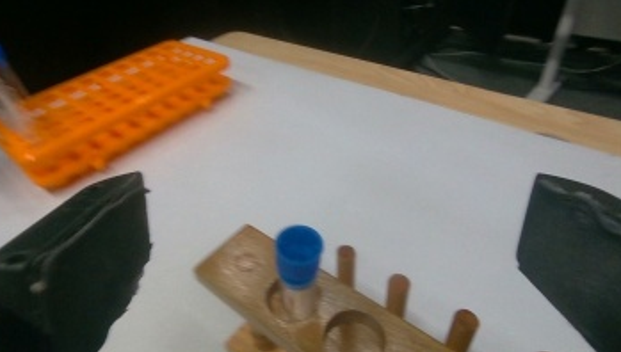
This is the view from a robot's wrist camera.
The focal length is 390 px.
how far away is the orange rack at x=112, y=104 from point x=472, y=114
Measure in cm. No need to be exact.
38cm
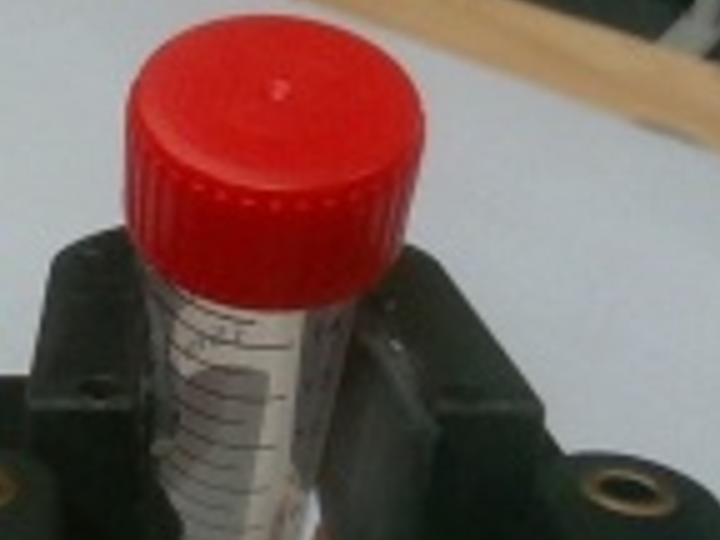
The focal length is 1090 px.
how far away is point x=77, y=172 from point x=577, y=2
Measure in cm. No need to be exact.
162cm
